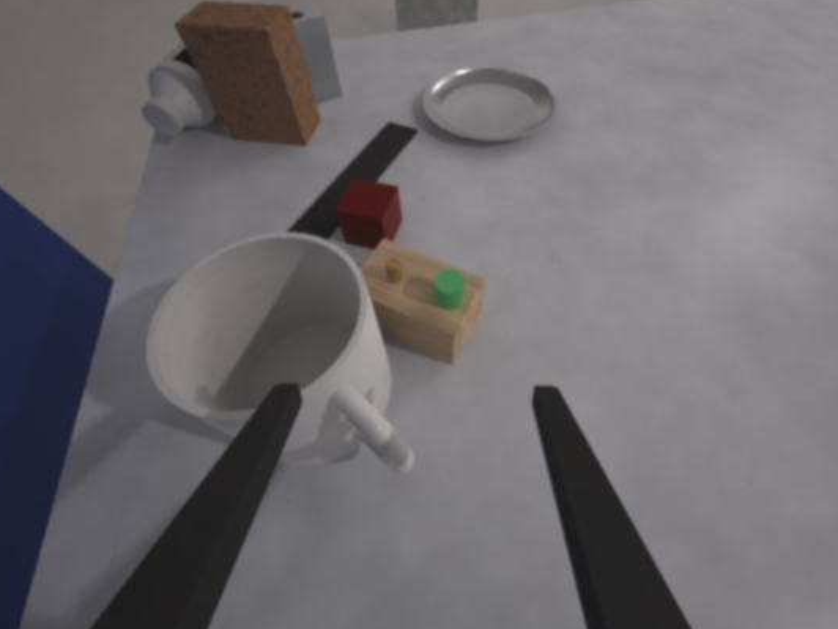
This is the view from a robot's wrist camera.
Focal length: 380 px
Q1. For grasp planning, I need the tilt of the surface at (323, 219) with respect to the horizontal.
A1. 0°

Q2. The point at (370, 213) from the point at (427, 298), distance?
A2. 0.082 m

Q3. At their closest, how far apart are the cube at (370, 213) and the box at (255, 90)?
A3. 0.107 m

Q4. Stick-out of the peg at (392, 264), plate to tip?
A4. 0.013 m

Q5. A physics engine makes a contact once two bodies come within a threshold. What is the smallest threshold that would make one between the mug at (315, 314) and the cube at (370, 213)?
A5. 0.065 m

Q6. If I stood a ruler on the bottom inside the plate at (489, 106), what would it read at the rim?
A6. 0.009 m

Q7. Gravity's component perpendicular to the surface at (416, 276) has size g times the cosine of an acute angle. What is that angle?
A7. 0°

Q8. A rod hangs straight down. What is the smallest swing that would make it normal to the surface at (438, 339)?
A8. 89°

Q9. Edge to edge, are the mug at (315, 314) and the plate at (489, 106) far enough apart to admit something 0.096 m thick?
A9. Yes

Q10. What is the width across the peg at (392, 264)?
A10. 0.009 m

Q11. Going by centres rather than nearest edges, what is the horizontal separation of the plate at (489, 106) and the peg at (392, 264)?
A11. 0.248 m

